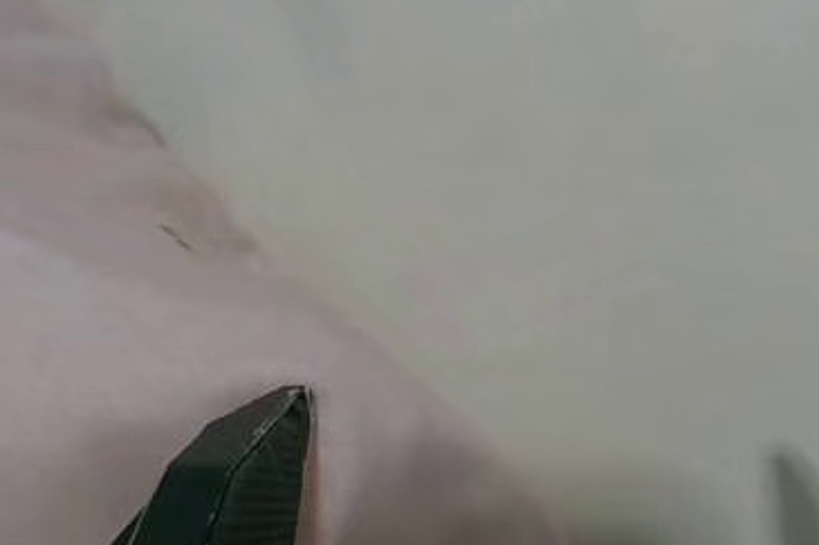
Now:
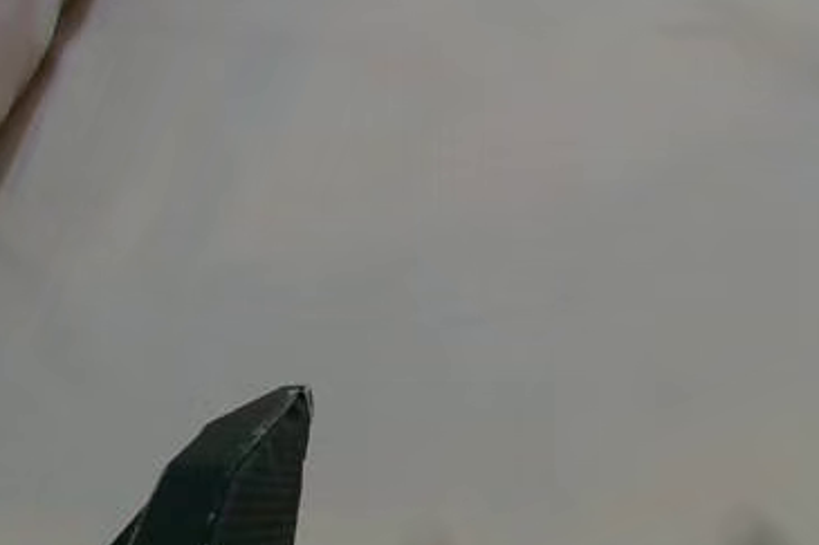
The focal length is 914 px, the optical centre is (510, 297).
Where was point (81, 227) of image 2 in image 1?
out of view
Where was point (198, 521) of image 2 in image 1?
on the gripper
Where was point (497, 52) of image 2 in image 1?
out of view
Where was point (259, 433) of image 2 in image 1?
on the gripper
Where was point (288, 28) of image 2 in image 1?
out of view
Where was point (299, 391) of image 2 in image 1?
on the gripper
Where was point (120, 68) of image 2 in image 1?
out of view
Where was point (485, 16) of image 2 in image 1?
out of view
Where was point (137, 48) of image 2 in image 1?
out of view
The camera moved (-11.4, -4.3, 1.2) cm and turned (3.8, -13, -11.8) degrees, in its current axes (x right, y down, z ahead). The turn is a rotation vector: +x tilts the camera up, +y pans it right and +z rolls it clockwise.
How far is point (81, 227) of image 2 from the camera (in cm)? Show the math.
In image 1: out of view, so can't triangulate
Depth: about 30.0 cm
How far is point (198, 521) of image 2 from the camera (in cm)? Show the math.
In image 1: it moves with the camera, so can't triangulate
Depth: about 7.8 cm
